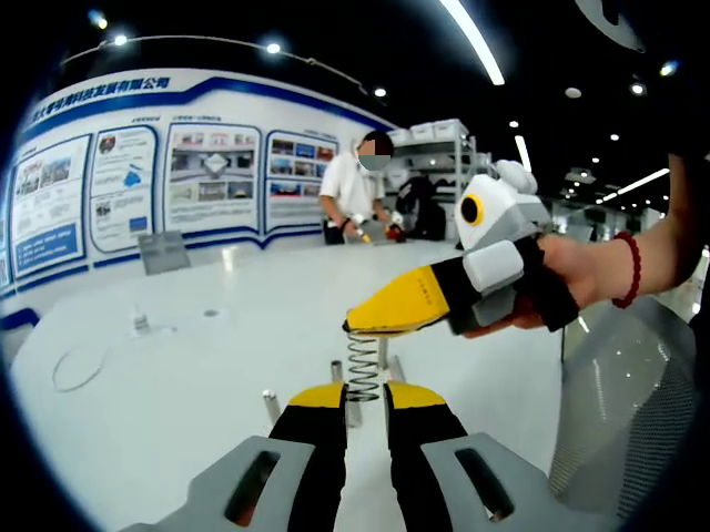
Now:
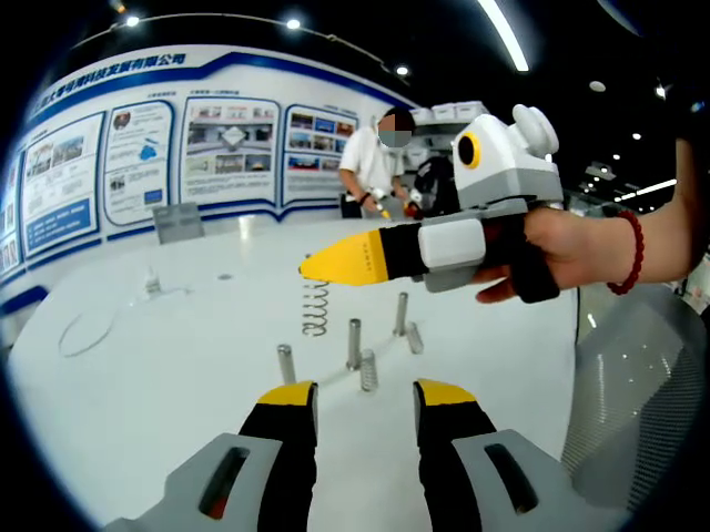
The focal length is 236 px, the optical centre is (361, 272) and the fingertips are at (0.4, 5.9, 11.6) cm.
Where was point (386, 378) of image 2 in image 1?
[370, 414]
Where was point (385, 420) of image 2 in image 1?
[370, 454]
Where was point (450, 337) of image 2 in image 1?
[432, 370]
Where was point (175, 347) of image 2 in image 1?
[167, 388]
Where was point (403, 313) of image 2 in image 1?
[385, 348]
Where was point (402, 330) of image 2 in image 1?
[385, 364]
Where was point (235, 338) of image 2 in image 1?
[224, 379]
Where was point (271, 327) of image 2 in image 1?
[258, 367]
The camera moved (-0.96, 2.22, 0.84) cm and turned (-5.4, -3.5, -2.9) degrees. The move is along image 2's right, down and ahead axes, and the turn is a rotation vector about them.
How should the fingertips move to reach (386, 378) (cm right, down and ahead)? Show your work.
In image 1: (370, 414)
Lens distortion: too large to triangulate
Estimated depth: about 22.4 cm
Right of the camera: about 2.6 cm
Down from the camera: about 10.9 cm
From the fingertips = (right, down, depth) - fingertips = (2.6, 10.9, 22.4) - (0.4, 5.9, 11.6) = (2.2, 5.0, 10.8) cm
Between the fingers? no
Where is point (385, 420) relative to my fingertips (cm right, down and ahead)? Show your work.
In image 1: (370, 454)
Lens distortion: too large to triangulate
Estimated depth: about 17.2 cm
Right of the camera: about 2.1 cm
Down from the camera: about 12.7 cm
From the fingertips = (right, down, depth) - fingertips = (2.1, 12.7, 17.2) - (0.4, 5.9, 11.6) = (1.7, 6.8, 5.6) cm
Between the fingers? no
